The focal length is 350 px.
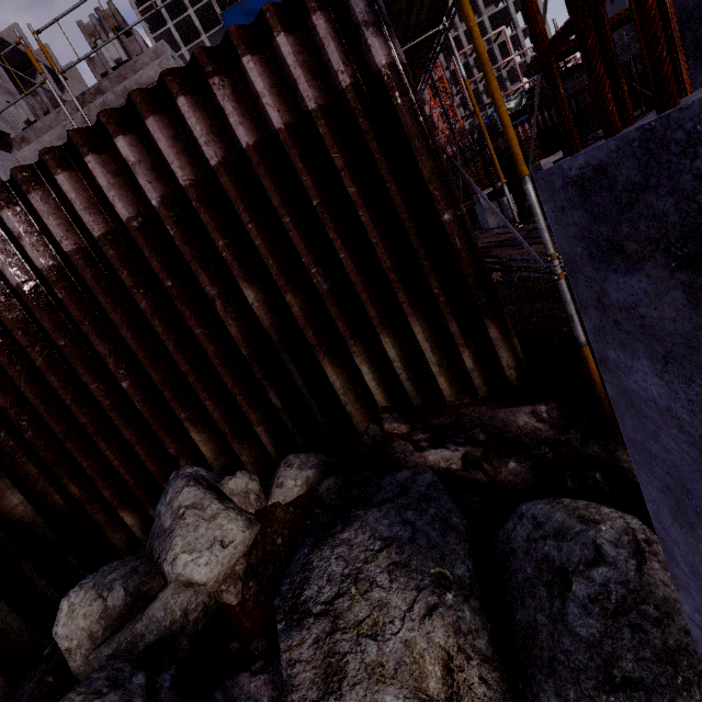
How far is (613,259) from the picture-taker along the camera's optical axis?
0.90 meters

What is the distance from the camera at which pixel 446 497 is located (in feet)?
11.8

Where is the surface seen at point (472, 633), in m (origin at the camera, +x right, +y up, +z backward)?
(0.88, -2.04, -2.54)

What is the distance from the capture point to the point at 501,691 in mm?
2389

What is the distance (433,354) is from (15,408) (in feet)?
22.5

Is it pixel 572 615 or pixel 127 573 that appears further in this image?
pixel 127 573

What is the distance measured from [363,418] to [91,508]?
16.7ft

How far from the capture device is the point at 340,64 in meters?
4.44

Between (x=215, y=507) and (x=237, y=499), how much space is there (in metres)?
0.34

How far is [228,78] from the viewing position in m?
4.59

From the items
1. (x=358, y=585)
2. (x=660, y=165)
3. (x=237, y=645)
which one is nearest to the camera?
(x=660, y=165)

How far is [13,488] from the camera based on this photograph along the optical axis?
17.8ft

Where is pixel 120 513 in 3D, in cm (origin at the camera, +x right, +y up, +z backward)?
(-409, -288, -621)

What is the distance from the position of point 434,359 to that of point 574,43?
4.66m

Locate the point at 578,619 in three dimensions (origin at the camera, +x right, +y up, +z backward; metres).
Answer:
(1.47, -1.73, -2.26)

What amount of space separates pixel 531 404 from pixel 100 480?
7073 mm

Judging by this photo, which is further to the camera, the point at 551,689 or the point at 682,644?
the point at 551,689

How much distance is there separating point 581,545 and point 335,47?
580cm

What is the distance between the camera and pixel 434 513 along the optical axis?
3.42 metres

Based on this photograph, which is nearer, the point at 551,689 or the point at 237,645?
the point at 551,689

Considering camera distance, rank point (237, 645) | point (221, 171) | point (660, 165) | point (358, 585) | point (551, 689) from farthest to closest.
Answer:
point (221, 171)
point (237, 645)
point (358, 585)
point (551, 689)
point (660, 165)

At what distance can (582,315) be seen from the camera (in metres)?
1.16

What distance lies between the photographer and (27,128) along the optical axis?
7.53 metres
